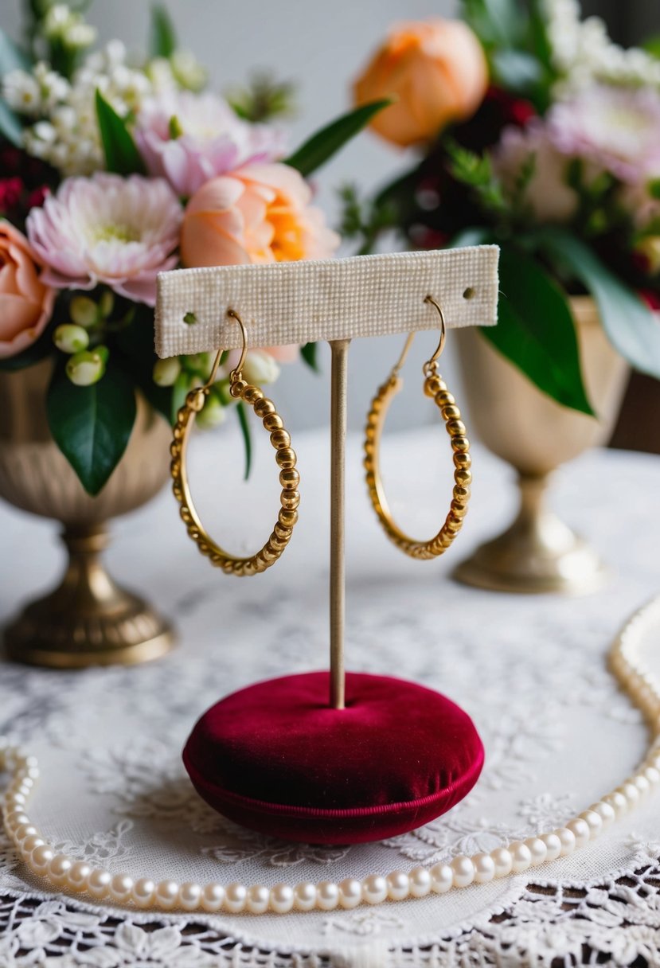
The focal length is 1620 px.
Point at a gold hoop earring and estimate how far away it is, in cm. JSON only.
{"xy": [457, 449], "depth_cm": 38.0}
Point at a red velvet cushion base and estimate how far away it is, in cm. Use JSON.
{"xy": [333, 759], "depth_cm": 36.7}
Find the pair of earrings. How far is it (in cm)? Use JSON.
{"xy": [292, 474], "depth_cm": 35.9}
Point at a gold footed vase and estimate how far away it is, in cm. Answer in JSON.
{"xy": [538, 458], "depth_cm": 54.1}
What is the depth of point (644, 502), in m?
0.625
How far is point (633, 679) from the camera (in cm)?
45.3
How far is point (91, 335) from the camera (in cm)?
43.9
